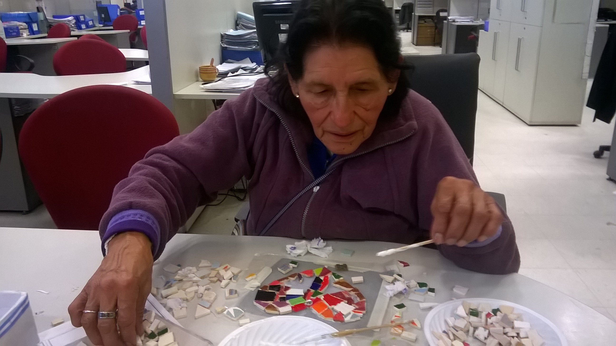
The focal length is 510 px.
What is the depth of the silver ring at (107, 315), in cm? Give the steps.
Opposite edges: (97, 314), (116, 314)
True span ≈ 2.4 cm
Apparent span = 116 − 97 = 19 px
Distance = focal length × true span / apparent span = 510 × 2.4 / 19 = 64.4 cm
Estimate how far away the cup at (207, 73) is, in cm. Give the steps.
Opposite edges: (198, 72), (217, 72)
True span ≈ 10.5 cm
Apparent span = 217 − 198 = 19 px
Distance = focal length × true span / apparent span = 510 × 10.5 / 19 = 281.8 cm
